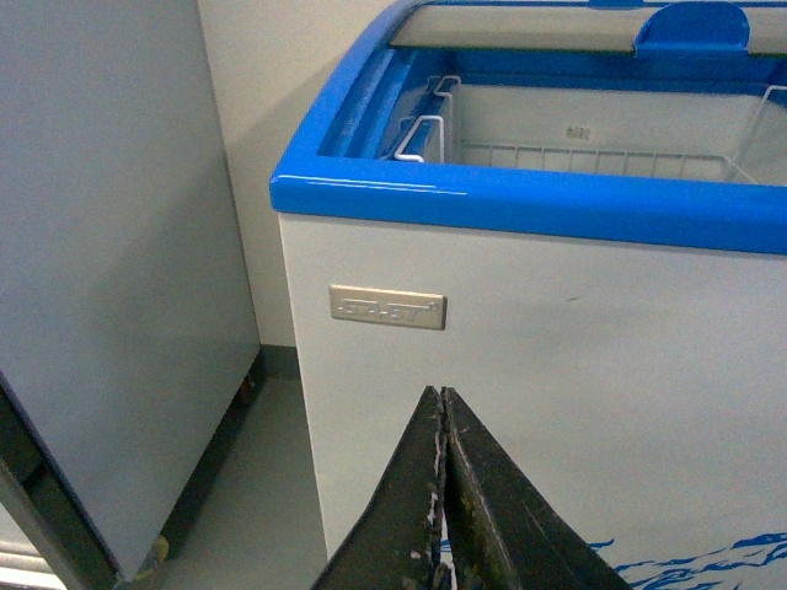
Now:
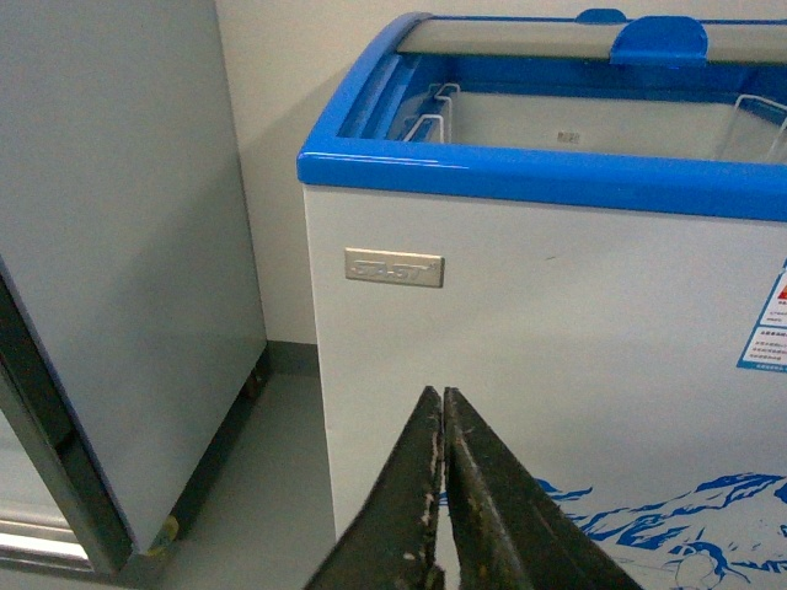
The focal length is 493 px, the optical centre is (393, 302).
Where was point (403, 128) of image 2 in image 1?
[399, 132]
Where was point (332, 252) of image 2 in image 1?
[315, 289]
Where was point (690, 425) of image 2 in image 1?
[729, 481]
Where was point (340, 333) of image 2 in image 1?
[326, 376]
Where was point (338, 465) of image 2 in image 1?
[330, 510]
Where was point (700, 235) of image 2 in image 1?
[756, 274]
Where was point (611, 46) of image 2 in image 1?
[635, 37]
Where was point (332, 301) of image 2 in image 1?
[317, 342]
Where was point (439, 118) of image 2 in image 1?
[438, 119]
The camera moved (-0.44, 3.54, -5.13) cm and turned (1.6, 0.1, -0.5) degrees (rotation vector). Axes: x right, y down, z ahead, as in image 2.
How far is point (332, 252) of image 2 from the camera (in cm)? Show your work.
Match in image 1: (315, 289)
Lens distortion: small
Corrected for the turn = (315, 289) rotated by (-1.6, -0.1, 0.5) degrees = (314, 302)
Shift in y = 302 - 252 = 50 px
Pixels from centre = 302 - 302 = 0 px
Depth = (focal length · move down - pixels from centre · move ahead) / shift = (493 · 3.54 - 0 · (-5.13)) / 50 = (1745.22 - 0) / 50 = 1745.22 / 50 = 34.9 cm
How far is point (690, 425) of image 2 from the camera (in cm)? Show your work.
Match in image 1: (729, 481)
Lens distortion: small
Corrected for the turn = (729, 481) rotated by (-1.6, -0.1, 0.5) degrees = (730, 499)
Shift in y = 499 - 425 = 74 px
Pixels from centre = 499 - 302 = 197 px
Depth = (focal length · move down - pixels from centre · move ahead) / shift = (493 · 3.54 - 197 · (-5.13)) / 74 = (1745.22 - (-1010.61)) / 74 = 2755.83 / 74 = 37.2 cm
